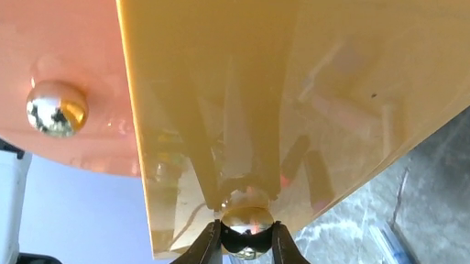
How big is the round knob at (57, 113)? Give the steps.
Real size ~ 2.2 cm
Opposite edges: (57, 82), (57, 137)
Size in pixels = 137 - 82 = 55 px
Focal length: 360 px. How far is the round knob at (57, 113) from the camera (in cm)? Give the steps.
Distance from the camera = focal length * real size / size in pixels = 360 * 2.2 / 55 = 14.4 cm
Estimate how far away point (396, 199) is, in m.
0.269
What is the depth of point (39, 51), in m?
0.132
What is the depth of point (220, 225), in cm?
13.7
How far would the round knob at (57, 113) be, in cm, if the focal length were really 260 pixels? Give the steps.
Distance from the camera = focal length * real size / size in pixels = 260 * 2.2 / 55 = 10.4 cm
